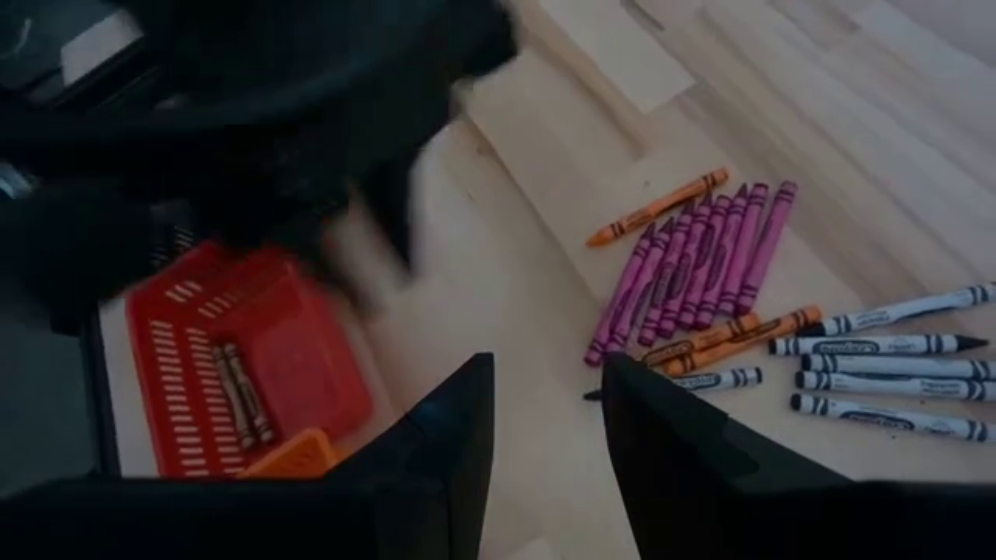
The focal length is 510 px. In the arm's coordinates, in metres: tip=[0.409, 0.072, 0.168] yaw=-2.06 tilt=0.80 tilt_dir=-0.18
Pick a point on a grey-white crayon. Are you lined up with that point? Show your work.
Grey-white crayon: pixel (962, 428)
Going straight down, the gripper lands at: (621, 443)
Gap right in the image ≈ 0.149 m
Gap up in the image ≈ 0.002 m
Image right, in the arm's axes = (cos(yaw), sin(yaw)) = (cos(-2.06), sin(-2.06)) = (-0.470, -0.883)
Image up, in the arm's axes = (-sin(yaw), cos(yaw)) = (0.883, -0.470)
Move = gap right × image right + gap up × image up = 0.149 × (-0.470, -0.883) + 0.002 × (0.883, -0.470) = (-0.068, -0.133) m
New position = tip + move = (0.409, 0.072) + (-0.068, -0.133) = (0.341, -0.061) m
Distance to move = √((-0.068)² + (-0.133)²) = 0.149 m
Lined up (within 0.02 m)? 0.149 ≥ 0.02, so no
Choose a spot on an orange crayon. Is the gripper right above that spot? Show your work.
Orange crayon: pixel (710, 179)
Going straight down, the gripper lands at: (621, 443)
Gap right in the image ≈ 0.065 m
Gap up in the image ≈ 0.147 m
Image right, in the arm's axes = (cos(yaw), sin(yaw)) = (cos(-2.06), sin(-2.06)) = (-0.470, -0.883)
Image up, in the arm's axes = (-sin(yaw), cos(yaw)) = (0.883, -0.470)
Move = gap right × image right + gap up × image up = 0.065 × (-0.470, -0.883) + 0.147 × (0.883, -0.470) = (0.099, -0.126) m
New position = tip + move = (0.409, 0.072) + (0.099, -0.126) = (0.508, -0.054) m
Distance to move = √(0.099² + (-0.126)²) = 0.160 m
Lined up (within 0.02 m)? 0.160 ≥ 0.02, so no
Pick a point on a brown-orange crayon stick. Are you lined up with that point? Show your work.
Brown-orange crayon stick: pixel (744, 324)
Going straight down, the gripper lands at: (621, 443)
Gap right in the image ≈ 0.068 m
Gap up in the image ≈ 0.055 m
Image right, in the arm's axes = (cos(yaw), sin(yaw)) = (cos(-2.06), sin(-2.06)) = (-0.470, -0.883)
Image up, in the arm's axes = (-sin(yaw), cos(yaw)) = (0.883, -0.470)
Move = gap right × image right + gap up × image up = 0.068 × (-0.470, -0.883) + 0.055 × (0.883, -0.470) = (0.017, -0.086) m
New position = tip + move = (0.409, 0.072) + (0.017, -0.086) = (0.426, -0.014) m
Distance to move = √(0.017² + (-0.086)²) = 0.088 m
Lined up (within 0.02 m)? 0.088 ≥ 0.02, so no
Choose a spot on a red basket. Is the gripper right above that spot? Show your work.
Red basket: pixel (243, 301)
Going straight down, the gripper lands at: (621, 443)
Gap right in the image ≈ -0.252 m
Gap up in the image ≈ 0.100 m
Image right, in the arm's axes = (cos(yaw), sin(yaw)) = (cos(-2.06), sin(-2.06)) = (-0.470, -0.883)
Image up, in the arm's axes = (-sin(yaw), cos(yaw)) = (0.883, -0.470)
Move = gap right × image right + gap up × image up = -0.252 × (-0.470, -0.883) + 0.100 × (0.883, -0.470) = (0.207, 0.176) m
New position = tip + move = (0.409, 0.072) + (0.207, 0.176) = (0.616, 0.248) m
Distance to move = √(0.207² + 0.176²) = 0.272 m
Lined up (within 0.02 m)? 0.272 ≥ 0.02, so no
